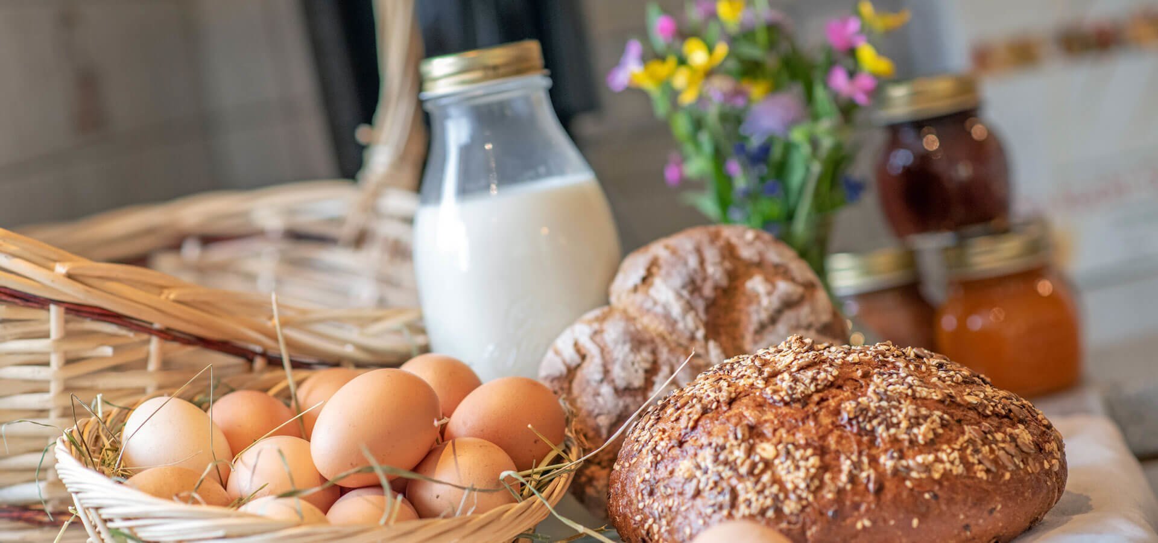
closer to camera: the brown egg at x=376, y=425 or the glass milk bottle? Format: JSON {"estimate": "brown egg"}
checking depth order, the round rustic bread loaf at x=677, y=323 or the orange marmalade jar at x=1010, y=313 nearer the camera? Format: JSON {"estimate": "round rustic bread loaf"}
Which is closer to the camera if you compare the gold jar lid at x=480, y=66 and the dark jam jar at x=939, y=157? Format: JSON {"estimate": "gold jar lid"}
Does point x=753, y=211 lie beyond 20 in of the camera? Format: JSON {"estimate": true}
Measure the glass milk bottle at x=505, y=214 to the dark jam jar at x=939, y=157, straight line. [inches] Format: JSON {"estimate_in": 14.4}
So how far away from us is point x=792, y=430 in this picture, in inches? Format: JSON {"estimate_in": 22.6}
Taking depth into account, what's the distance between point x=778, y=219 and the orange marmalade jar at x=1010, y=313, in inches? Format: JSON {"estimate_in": 6.7}
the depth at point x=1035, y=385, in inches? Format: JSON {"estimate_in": 36.4}
